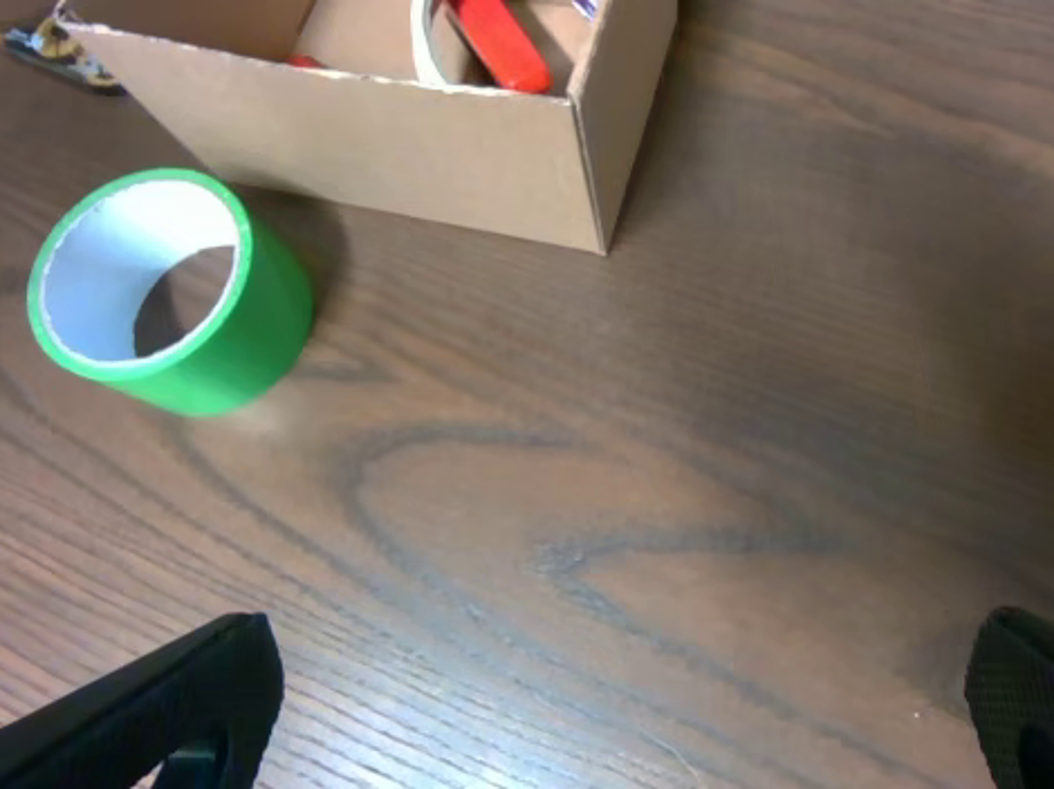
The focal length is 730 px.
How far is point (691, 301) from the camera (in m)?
0.305
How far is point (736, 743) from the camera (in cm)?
25.3
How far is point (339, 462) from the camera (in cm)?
29.5
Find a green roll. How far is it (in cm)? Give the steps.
Position in the image: (164, 214)
Endpoints: (74, 207), (260, 393)
Apparent size = √((260 − 74)² + (393 − 207)²) = 263 px
Physical size ≈ 9.9 cm
Distance from the camera = focal length × physical size ÷ apparent size = 730 × 9.9 ÷ 263 = 27.5 cm
